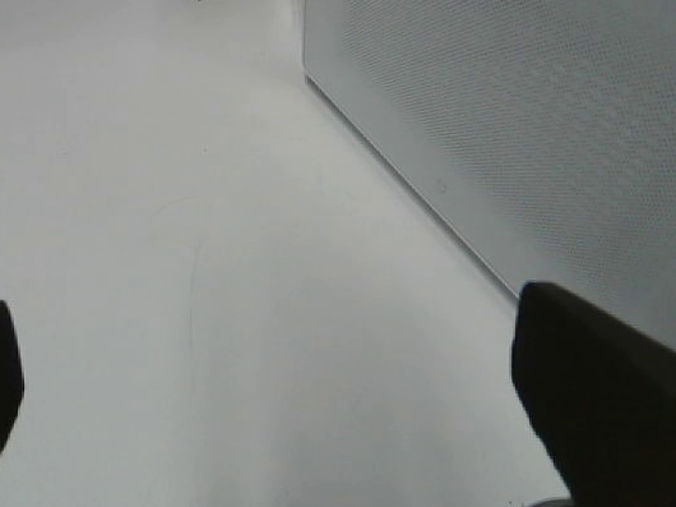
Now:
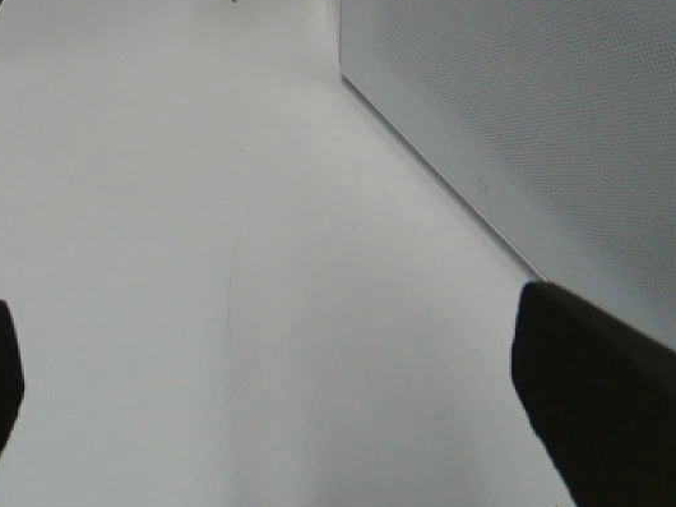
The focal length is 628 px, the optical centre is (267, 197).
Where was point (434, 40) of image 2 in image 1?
[394, 42]
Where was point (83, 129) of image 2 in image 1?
[43, 126]
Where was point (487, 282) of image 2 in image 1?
[445, 281]
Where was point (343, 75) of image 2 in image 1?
[307, 76]
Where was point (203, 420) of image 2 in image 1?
[162, 420]
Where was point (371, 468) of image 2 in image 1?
[330, 465]
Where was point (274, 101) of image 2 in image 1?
[238, 100]
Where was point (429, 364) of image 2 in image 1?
[388, 362]
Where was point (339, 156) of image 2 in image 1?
[303, 156]
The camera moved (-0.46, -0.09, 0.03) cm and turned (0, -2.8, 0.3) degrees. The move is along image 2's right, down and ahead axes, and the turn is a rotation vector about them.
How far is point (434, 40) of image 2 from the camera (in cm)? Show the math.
In image 1: (394, 42)
Lens distortion: small
Without the rotation = (394, 42) rotated by (0, 2.8, -0.3) degrees = (425, 40)
Parallax in x = 425 - 434 = -9 px, too small to triangulate
Estimated depth ≈ 40.1 cm
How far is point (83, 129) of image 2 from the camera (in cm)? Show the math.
In image 1: (43, 126)
Lens distortion: small
Without the rotation = (43, 126) rotated by (0, 2.8, -0.3) degrees = (77, 128)
Parallax in x = 77 - 83 = -6 px, too small to triangulate
Estimated depth ≈ 53.4 cm
